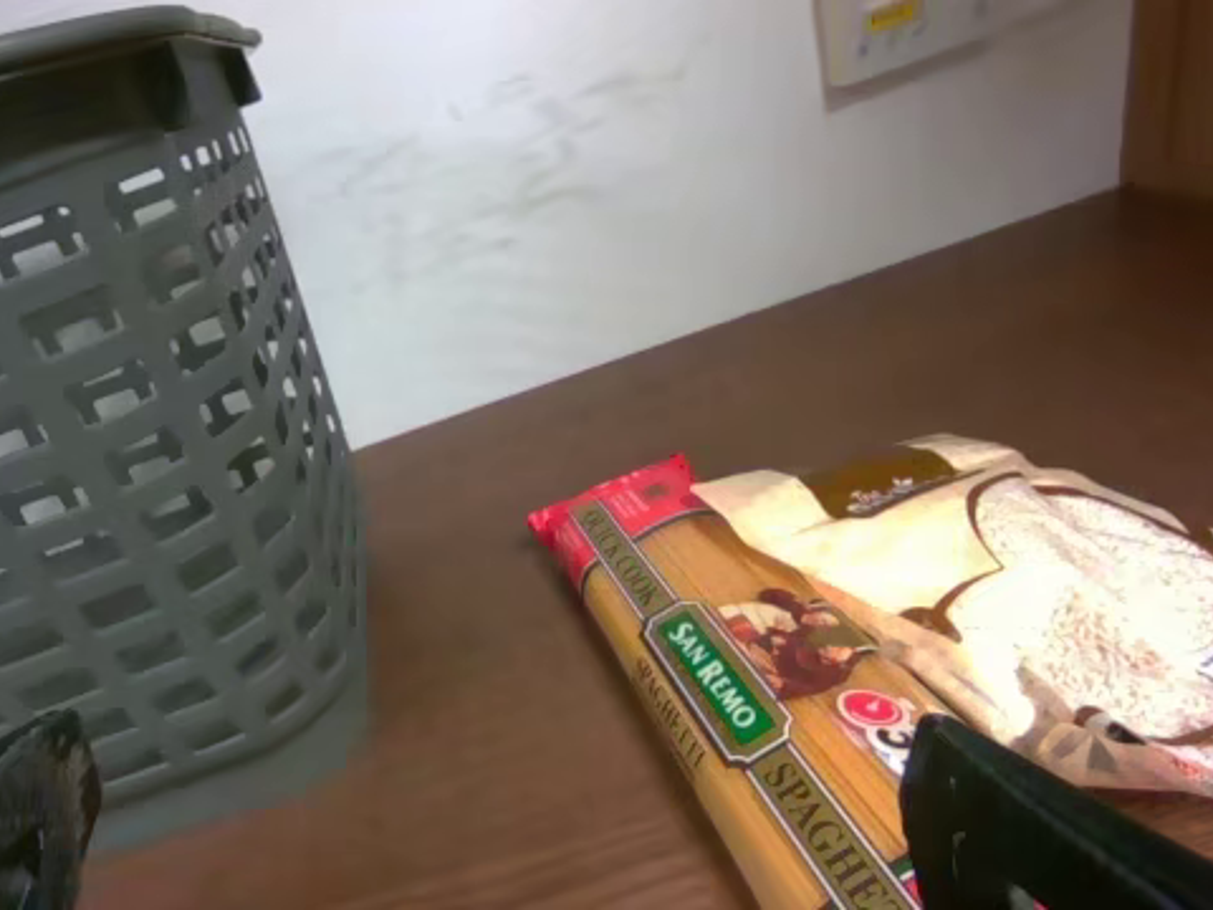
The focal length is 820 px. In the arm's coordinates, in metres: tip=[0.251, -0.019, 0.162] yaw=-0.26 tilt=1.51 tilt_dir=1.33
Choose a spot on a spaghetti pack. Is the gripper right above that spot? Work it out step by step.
Spaghetti pack: pixel (761, 709)
Going straight down, the gripper lands: below the picture
Gap right in the picture: about 0.044 m
Gap up in the picture: about 0.129 m
Picture right, in the arm's axes = (cos(yaw), sin(yaw)) = (cos(-0.26), sin(-0.26)) = (0.966, -0.257)
Picture up, in the arm's axes = (-sin(yaw), cos(yaw)) = (0.257, 0.966)
Move = gap right * picture right + gap up * picture up = 0.044 * (0.966, -0.257) + 0.129 * (0.257, 0.966) = (0.076, 0.113) m
New position = tip + move = (0.251, -0.019) + (0.076, 0.113) = (0.327, 0.094) m
Distance to move = sqrt(0.076^2 + 0.113^2) = 0.136 m
Lined up (within 0.02 m)? 0.136 >= 0.02, so no
